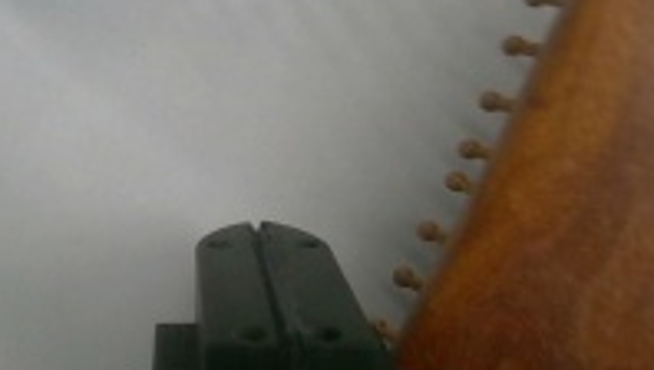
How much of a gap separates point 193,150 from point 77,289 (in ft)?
0.11

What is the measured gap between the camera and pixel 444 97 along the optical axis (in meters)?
0.14

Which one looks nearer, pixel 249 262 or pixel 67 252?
pixel 249 262

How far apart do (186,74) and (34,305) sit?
0.172 ft

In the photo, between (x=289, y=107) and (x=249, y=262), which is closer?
(x=249, y=262)

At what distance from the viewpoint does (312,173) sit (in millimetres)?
135

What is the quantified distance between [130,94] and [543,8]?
0.258 feet

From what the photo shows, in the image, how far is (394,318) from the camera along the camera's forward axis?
13.1 centimetres

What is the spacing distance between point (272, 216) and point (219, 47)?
3.4 centimetres

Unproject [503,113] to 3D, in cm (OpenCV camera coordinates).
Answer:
(3.1, -1.3, 14.1)

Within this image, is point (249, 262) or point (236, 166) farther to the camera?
point (236, 166)

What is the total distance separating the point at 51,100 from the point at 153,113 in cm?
2.0

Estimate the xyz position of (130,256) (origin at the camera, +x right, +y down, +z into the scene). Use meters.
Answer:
(-0.036, 0.013, 0.128)

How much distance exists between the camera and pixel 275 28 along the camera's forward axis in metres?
0.14

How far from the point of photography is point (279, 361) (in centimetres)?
7.7

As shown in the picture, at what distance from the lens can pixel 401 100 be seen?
0.14m

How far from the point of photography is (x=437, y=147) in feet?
0.46

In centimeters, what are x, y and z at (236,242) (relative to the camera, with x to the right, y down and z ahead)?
(-1.3, 0.8, 10.1)

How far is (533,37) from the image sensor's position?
145mm

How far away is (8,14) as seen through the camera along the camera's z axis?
0.14 metres
